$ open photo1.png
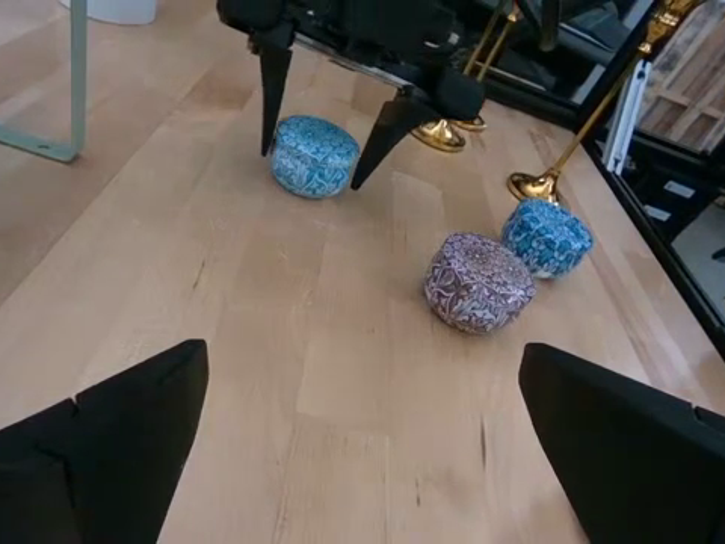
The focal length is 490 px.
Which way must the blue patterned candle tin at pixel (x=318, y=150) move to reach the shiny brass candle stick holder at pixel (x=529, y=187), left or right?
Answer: Right
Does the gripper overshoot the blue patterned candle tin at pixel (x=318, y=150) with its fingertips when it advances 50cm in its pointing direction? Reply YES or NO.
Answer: YES
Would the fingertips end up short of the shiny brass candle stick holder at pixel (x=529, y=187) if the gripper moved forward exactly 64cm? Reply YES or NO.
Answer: NO
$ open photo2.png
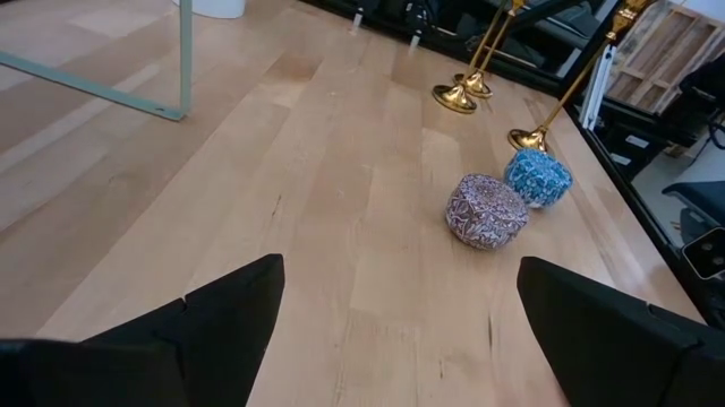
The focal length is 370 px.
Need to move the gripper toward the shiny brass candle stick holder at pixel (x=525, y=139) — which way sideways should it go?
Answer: Right
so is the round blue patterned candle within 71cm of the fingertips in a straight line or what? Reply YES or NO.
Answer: YES
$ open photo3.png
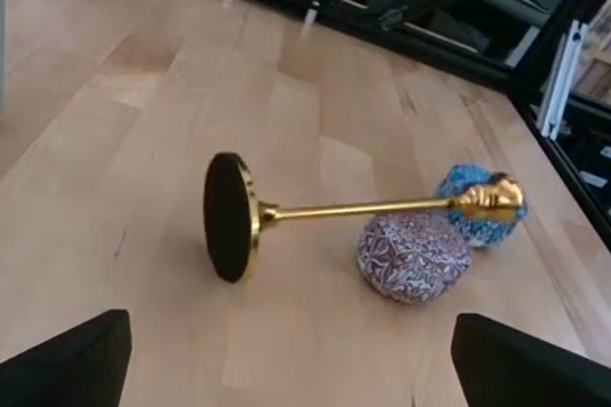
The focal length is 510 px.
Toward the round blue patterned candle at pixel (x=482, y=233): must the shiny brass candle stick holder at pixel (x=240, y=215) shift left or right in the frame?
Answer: Right
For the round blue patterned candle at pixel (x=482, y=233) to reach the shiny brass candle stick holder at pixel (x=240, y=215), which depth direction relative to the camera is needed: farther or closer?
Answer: Closer
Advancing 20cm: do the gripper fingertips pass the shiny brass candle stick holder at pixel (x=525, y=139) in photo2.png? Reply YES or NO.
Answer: NO
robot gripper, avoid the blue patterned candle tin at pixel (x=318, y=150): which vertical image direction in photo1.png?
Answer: Down
